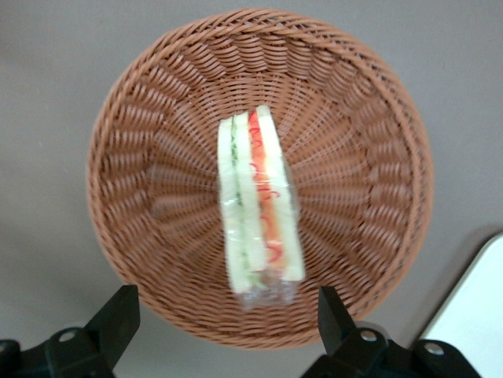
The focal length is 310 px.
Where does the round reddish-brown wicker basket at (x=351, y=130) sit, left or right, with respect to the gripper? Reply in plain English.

From what I can see, right.

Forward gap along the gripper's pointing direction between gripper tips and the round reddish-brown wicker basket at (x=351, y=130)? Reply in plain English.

Around 0.132 meters forward.

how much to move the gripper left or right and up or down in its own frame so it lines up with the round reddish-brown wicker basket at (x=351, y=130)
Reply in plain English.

Move 0.103 meters right and 0.089 meters up.

